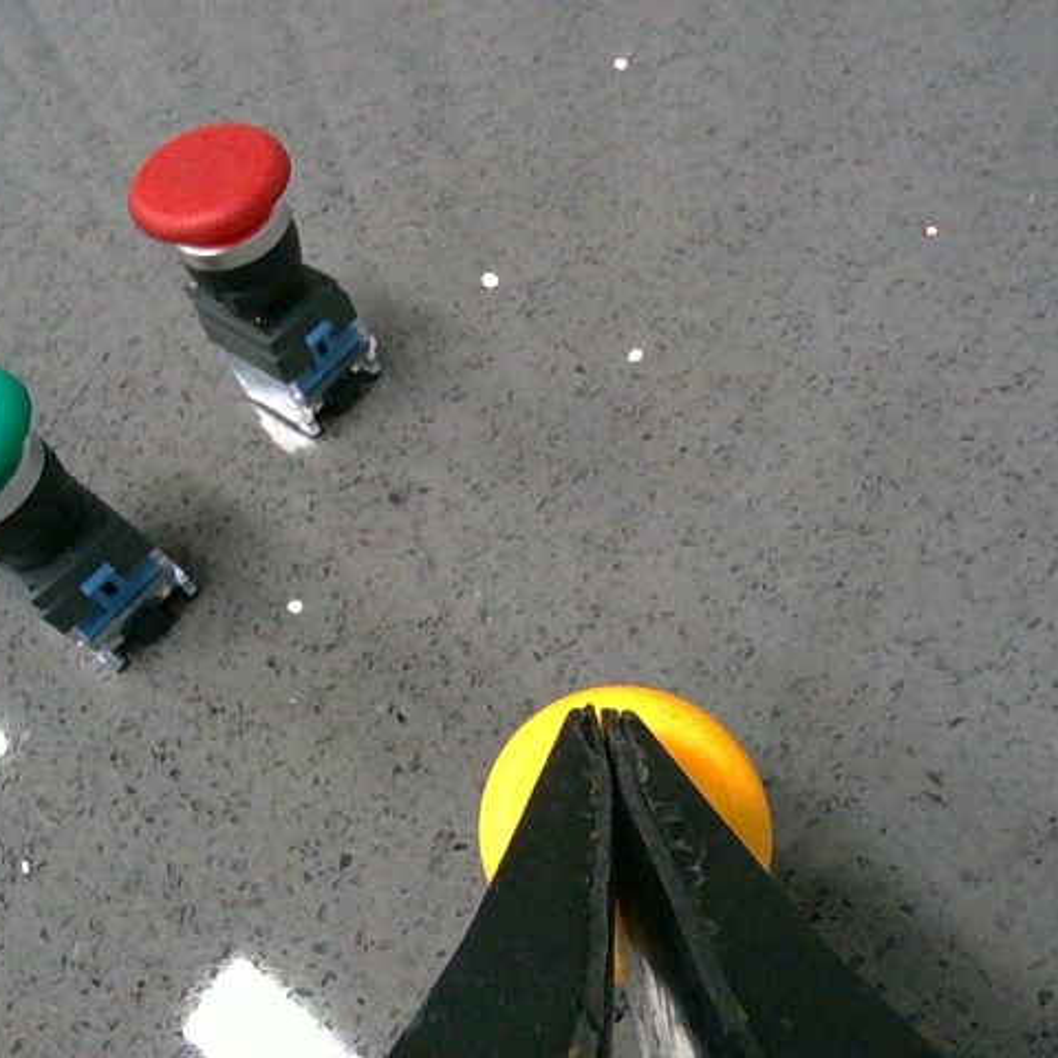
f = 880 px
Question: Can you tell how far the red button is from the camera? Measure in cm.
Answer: 20.4

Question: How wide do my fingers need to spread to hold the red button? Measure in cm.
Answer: 3.9

